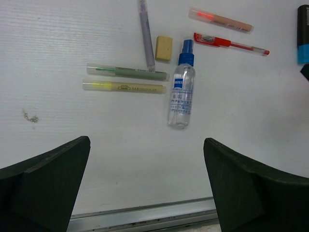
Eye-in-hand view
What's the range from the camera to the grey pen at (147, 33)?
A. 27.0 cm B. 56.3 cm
A. 27.0 cm
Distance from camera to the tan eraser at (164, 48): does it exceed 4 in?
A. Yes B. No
A. Yes
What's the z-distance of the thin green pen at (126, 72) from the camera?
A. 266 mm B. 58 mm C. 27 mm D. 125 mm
A. 266 mm
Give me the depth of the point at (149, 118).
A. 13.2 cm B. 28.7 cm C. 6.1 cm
B. 28.7 cm
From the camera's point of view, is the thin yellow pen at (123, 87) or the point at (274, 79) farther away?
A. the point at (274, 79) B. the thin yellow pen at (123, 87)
A. the point at (274, 79)
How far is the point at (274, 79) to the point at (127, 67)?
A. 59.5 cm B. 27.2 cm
B. 27.2 cm
